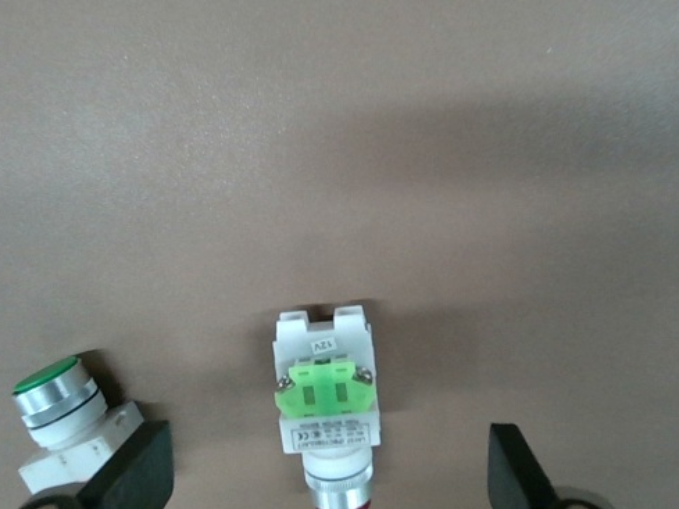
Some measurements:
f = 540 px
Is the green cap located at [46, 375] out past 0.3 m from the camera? No.
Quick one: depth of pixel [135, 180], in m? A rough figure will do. Approximately 0.21 m.
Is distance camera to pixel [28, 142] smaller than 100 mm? No.
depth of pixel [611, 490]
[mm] I'd say 232 mm.
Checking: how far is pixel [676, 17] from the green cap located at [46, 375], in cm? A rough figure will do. Best guess: 27 cm.
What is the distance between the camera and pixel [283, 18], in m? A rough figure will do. Maybe 0.20 m.
